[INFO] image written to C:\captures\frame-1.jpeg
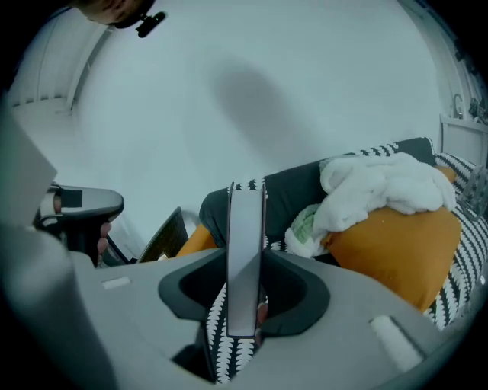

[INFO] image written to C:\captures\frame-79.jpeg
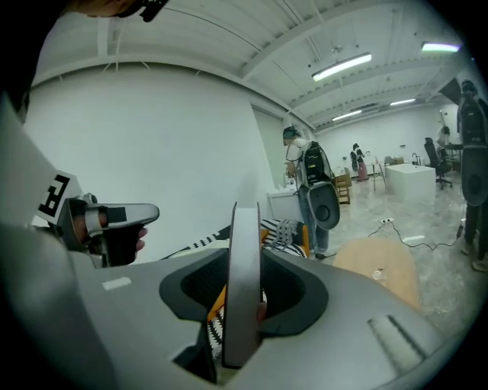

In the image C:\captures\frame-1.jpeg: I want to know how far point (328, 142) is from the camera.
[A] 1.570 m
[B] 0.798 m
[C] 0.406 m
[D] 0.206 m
C
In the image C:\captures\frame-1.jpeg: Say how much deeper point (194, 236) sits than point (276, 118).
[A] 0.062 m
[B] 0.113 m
A
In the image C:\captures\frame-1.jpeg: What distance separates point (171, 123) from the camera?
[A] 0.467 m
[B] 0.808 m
A
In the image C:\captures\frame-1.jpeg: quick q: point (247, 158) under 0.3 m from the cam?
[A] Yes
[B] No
B
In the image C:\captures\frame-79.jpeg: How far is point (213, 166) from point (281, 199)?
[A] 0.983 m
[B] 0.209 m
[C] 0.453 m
A
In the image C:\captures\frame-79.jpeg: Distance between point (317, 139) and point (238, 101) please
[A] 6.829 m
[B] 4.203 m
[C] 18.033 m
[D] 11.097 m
B
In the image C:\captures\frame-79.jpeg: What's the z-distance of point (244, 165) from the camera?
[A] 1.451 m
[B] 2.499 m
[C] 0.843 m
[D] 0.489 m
A
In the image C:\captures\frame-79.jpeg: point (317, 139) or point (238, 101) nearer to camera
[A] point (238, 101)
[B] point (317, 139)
A
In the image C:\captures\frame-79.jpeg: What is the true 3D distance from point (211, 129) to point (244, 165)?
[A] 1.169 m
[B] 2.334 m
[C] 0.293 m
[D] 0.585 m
D
